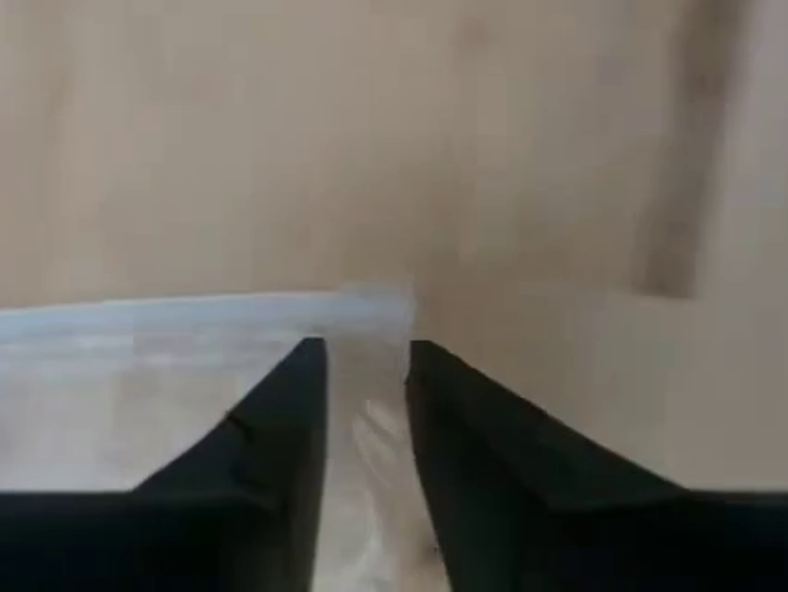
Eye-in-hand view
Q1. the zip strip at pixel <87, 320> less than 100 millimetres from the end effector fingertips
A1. yes

